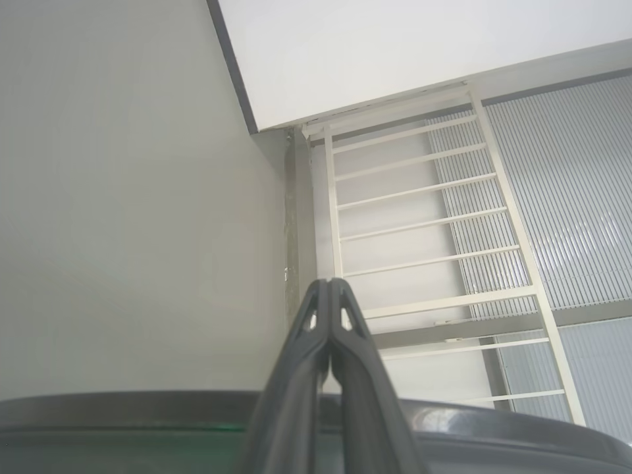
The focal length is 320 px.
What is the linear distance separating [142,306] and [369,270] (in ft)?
2.650

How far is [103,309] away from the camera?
61.9cm

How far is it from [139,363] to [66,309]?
0.185m

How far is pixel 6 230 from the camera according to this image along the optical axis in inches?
19.05

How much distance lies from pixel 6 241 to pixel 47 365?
19.6 cm

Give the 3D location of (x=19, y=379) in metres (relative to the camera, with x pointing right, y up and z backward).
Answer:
(-0.418, -0.201, -0.465)

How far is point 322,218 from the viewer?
4.891ft

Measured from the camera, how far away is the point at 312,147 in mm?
1652

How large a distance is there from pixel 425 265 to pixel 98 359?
1.031 metres

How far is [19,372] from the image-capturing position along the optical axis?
467 mm

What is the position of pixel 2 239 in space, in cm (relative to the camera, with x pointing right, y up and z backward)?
(-45.5, -0.3, -47.8)

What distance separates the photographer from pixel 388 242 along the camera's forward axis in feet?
4.247

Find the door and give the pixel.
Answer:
(115, 421)

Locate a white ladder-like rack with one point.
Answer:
(430, 218)

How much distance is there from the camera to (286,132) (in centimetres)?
166.0

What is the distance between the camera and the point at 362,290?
1259mm

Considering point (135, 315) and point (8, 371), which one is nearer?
point (8, 371)
